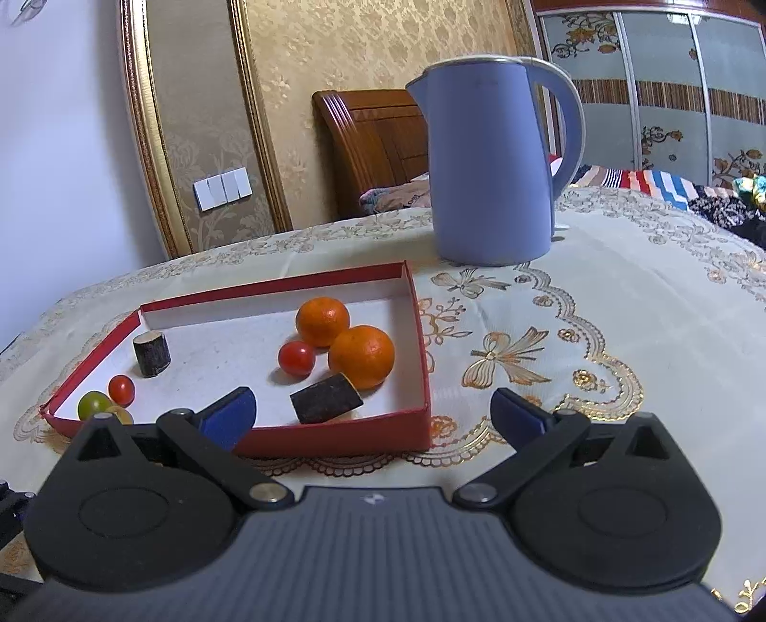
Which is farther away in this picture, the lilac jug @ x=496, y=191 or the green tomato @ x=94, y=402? The lilac jug
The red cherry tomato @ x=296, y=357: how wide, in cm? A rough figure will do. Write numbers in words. Three centimetres
